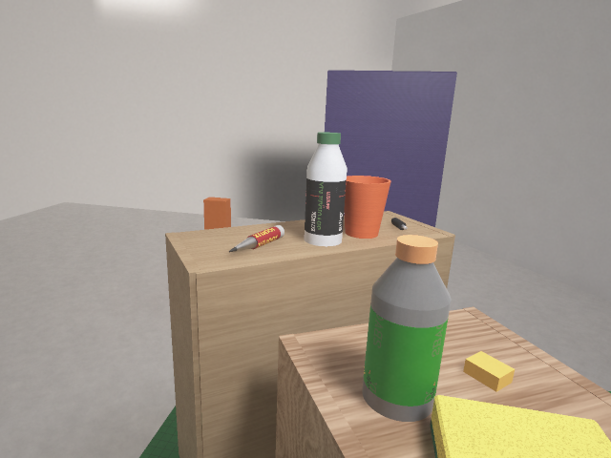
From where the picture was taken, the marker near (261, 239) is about 0.501 metres away.
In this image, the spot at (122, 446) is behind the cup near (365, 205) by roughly 1.090 metres.
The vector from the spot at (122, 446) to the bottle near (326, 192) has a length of 1.674 metres.
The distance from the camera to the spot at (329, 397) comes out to 0.342 metres.
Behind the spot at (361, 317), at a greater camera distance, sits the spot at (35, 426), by 1.154 metres.
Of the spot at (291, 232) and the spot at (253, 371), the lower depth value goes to the spot at (253, 371).
